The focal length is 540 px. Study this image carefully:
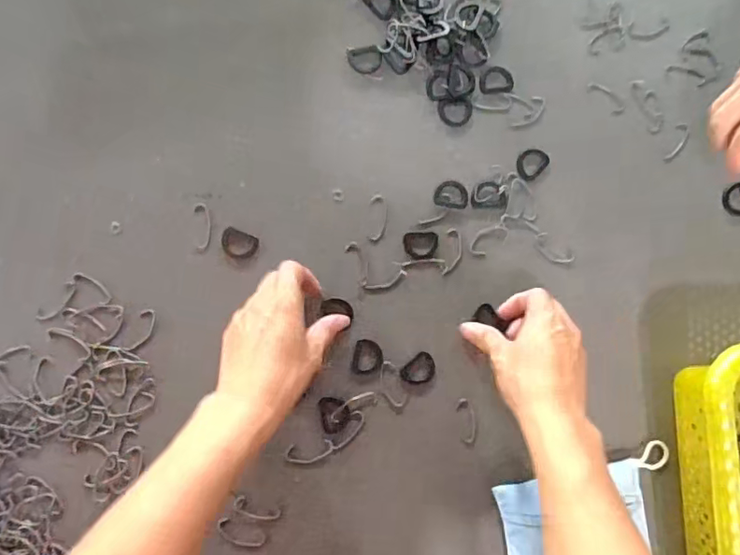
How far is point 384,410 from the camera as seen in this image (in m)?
0.441

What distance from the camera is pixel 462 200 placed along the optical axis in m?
0.459

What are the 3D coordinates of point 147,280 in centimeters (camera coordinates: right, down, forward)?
(-18.0, 0.3, 43.7)

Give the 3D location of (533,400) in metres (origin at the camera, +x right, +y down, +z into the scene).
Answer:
(0.109, 0.082, 0.360)

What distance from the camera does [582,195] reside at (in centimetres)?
46.5

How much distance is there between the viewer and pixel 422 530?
43.4 centimetres

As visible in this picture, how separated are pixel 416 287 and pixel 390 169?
102 millimetres

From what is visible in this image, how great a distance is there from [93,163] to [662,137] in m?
0.490

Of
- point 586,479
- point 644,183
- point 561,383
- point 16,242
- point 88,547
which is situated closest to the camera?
point 88,547

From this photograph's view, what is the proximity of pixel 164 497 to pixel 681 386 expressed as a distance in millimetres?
413

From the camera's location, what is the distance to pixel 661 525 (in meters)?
0.453

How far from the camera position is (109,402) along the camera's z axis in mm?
426

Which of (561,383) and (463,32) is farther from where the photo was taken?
(463,32)

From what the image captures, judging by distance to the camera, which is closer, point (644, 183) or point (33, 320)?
point (33, 320)

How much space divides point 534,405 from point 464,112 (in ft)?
0.828

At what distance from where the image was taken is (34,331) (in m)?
0.430

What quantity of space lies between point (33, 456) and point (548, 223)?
1.496ft

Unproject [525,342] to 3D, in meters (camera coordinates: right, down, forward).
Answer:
(0.112, 0.047, 0.388)

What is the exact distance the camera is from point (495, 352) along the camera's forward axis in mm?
405

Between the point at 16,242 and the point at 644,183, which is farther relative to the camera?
the point at 644,183

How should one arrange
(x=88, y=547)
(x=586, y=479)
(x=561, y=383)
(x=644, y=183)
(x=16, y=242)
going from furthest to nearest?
(x=644, y=183), (x=16, y=242), (x=561, y=383), (x=586, y=479), (x=88, y=547)

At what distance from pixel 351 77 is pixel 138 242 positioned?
0.225 metres

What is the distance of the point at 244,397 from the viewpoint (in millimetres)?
338
